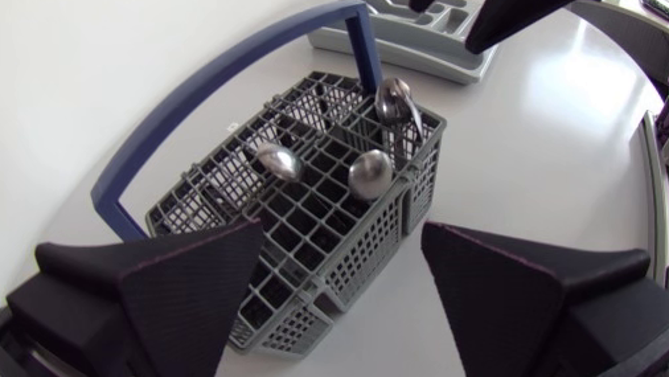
**Question:** Determine the physical width of the metal spoon at <372, 171>. Use m.
**Answer:** 0.025 metres

**Question:** From the camera, how far is the basket at <333, 234>?
1. 0.096 metres 2. 0.174 metres 3. 0.315 metres 4. 0.053 metres
**Answer:** 2

**Question:** From where this photo was taken, how far away is the metal spoon at <372, 171>?
1. 0.081 metres 2. 0.163 metres
**Answer:** 2

